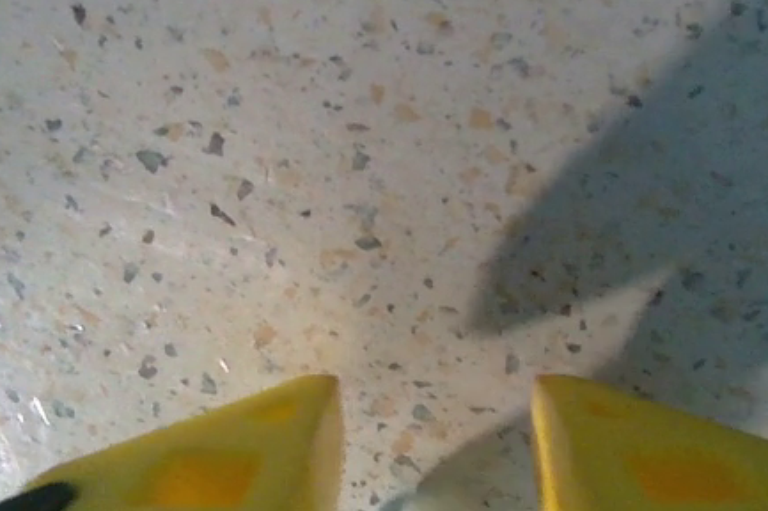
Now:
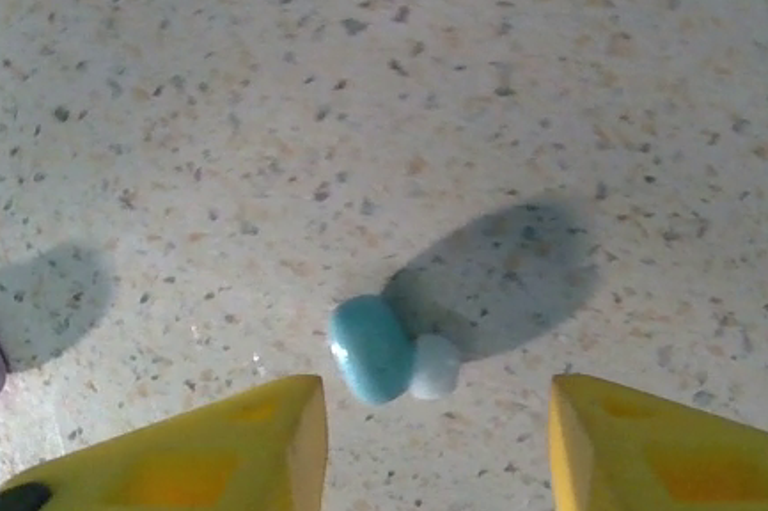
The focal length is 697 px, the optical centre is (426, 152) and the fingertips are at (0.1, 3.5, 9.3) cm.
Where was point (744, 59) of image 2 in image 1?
[697, 195]
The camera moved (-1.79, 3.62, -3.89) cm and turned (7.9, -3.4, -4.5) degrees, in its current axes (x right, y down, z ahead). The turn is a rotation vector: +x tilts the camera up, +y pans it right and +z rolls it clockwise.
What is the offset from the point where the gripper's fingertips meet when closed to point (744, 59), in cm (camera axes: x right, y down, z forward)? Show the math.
Same point in image 1: (697, 195)
Lens distortion: small
With the camera's turn undone = (697, 195) rotated by (-7.9, 3.4, 4.5) degrees = (744, 319)
Disparity in y = 319 − 59 = 260 px
Pixels from centre = 319 − 152 = 167 px
Depth = (focal length × move down − pixels from centre × move ahead) / disparity = (697 × 3.62 − 167 × (-3.89)) / 260 = (2523.14 − (-649.63)) / 260 = 3172.77 / 260 = 12.2 cm
Right of the camera = (x − centre x) × depth / focal length = (744 − 426) × 12.2 / 697 = 5.6 cm
Down from the camera = (y − centre y) × depth / focal length = (59 − 152) × 12.2 / 697 = -1.6 cm
Offset = (right, down, depth) − fingertips = (5.6, -1.6, 12.2) − (0.1, 3.5, 9.3) = (5.5, -5.1, 2.9) cm
If I closed now, would that point be between the fingertips? no
